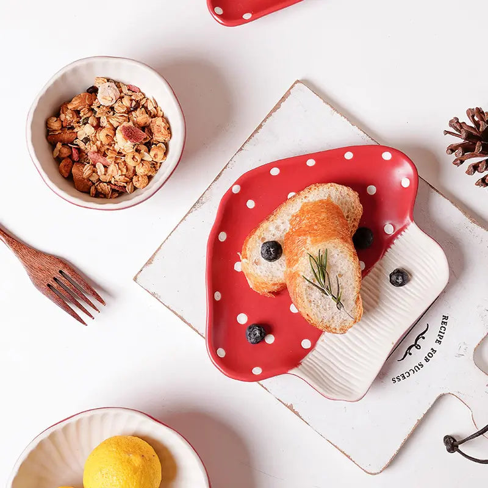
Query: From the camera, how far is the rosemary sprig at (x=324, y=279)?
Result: 62.1 cm
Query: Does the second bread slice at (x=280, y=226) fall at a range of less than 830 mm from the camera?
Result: Yes
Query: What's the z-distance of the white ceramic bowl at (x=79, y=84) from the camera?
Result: 66.9 cm
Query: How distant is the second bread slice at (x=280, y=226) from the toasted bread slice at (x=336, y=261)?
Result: 5.3 cm
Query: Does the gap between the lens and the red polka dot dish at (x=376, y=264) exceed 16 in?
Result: Yes
